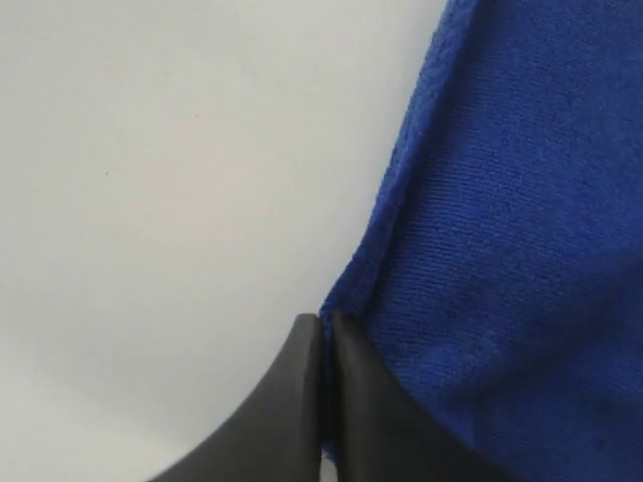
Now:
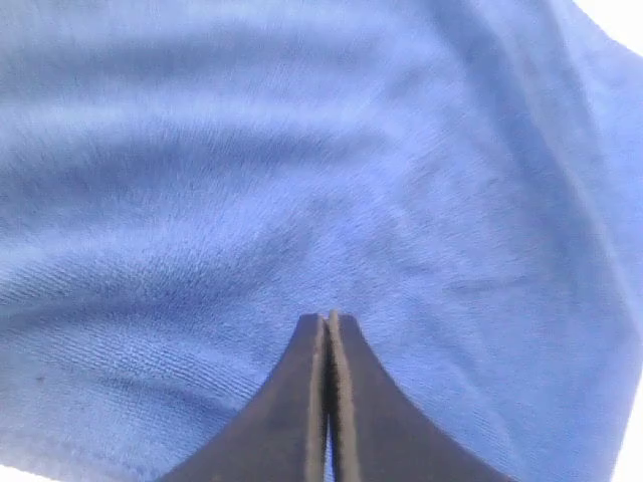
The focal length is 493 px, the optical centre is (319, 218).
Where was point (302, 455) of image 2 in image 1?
on the gripper
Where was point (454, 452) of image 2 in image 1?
on the gripper
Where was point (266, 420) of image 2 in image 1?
on the gripper
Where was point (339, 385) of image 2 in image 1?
on the gripper
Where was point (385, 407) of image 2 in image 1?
on the gripper
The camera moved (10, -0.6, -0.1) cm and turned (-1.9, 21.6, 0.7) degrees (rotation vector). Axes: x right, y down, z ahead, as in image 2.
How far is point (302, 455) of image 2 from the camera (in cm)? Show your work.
Match in image 1: it moves with the camera, so can't triangulate
Estimated depth ≈ 6.4 cm
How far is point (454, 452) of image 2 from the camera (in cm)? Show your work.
Match in image 1: it moves with the camera, so can't triangulate
Estimated depth ≈ 6.5 cm
